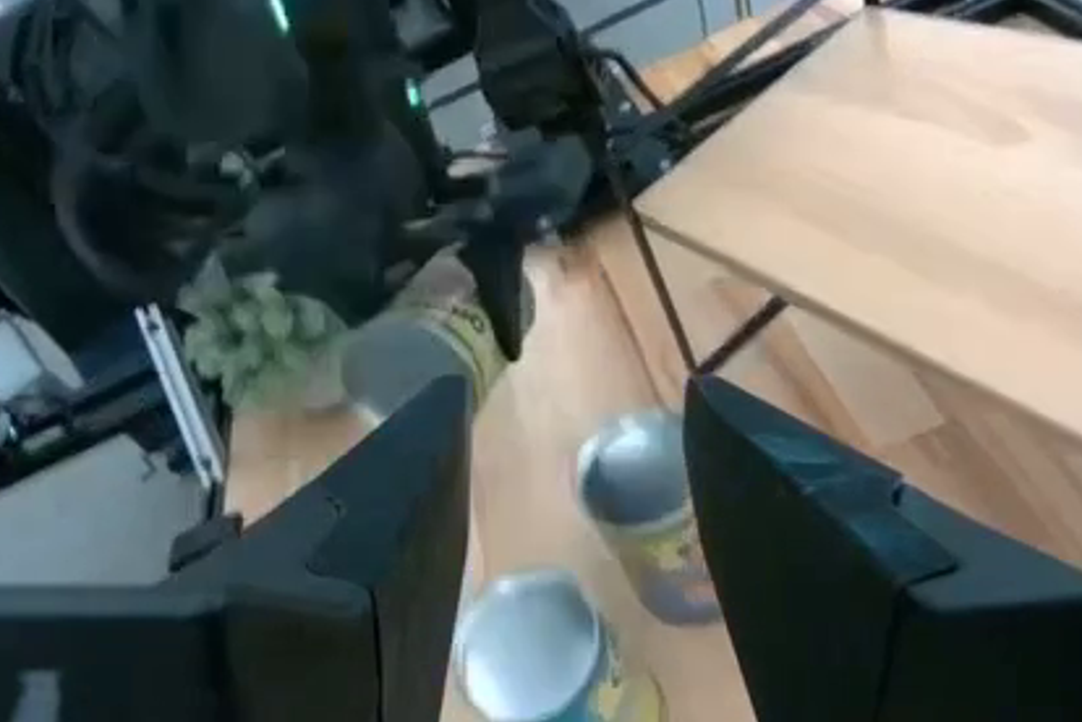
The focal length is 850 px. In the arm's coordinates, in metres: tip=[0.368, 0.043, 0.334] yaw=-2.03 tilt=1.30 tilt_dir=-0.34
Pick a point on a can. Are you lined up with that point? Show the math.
Can: at (633, 477)
Going straight down, the gripper lands: below the picture
Offset right in the picture ≈ -0.056 m
Offset up in the picture ≈ 0.179 m
Picture right, in the arm's axes = (cos(yaw), sin(yaw)) = (cos(-2.03), sin(-2.03)) = (-0.443, -0.896)
Picture up, in the arm's axes = (-sin(yaw), cos(yaw)) = (0.896, -0.443)
Move = offset right × picture right + offset up × picture up = -0.056 × (-0.443, -0.896) + 0.179 × (0.896, -0.443) = (0.185, -0.029) m
Target = tip + move = (0.368, 0.043) + (0.185, -0.029) = (0.553, 0.014) m
Distance to move = √(0.185² + (-0.029)²) = 0.187 m
Lined up (within 0.02 m)? 0.187 ≥ 0.02, so no
